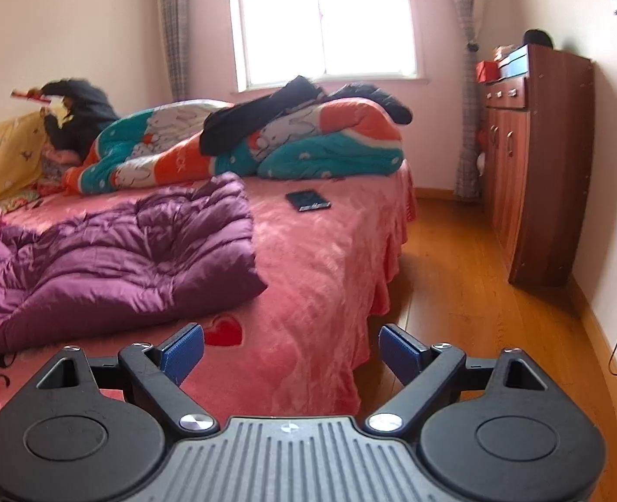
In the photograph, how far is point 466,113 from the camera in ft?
5.906

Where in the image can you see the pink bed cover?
[324,253]

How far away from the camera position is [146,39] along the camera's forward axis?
6.480 feet

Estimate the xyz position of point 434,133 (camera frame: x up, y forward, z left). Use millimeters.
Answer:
(802, 1977, -854)

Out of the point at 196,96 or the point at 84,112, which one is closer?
the point at 84,112

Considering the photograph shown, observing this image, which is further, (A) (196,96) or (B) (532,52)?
(A) (196,96)

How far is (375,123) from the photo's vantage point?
0.829 metres

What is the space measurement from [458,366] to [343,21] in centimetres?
242.6

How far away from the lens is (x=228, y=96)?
7.600 ft

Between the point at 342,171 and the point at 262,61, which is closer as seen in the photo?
the point at 342,171

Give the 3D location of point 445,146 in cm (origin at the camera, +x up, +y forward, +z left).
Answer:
(71.4, 198.7, -93.2)

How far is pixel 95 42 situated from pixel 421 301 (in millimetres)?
2657

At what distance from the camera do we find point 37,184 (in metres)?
1.372

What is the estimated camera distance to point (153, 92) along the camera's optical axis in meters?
2.206

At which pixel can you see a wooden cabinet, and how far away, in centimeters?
[537, 157], 100.5 centimeters

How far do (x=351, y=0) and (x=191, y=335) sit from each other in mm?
2447

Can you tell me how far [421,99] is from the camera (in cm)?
190.2

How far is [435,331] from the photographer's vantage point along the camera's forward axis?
108.0cm

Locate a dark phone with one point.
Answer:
(309, 201)

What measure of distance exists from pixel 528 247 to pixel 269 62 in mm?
2133
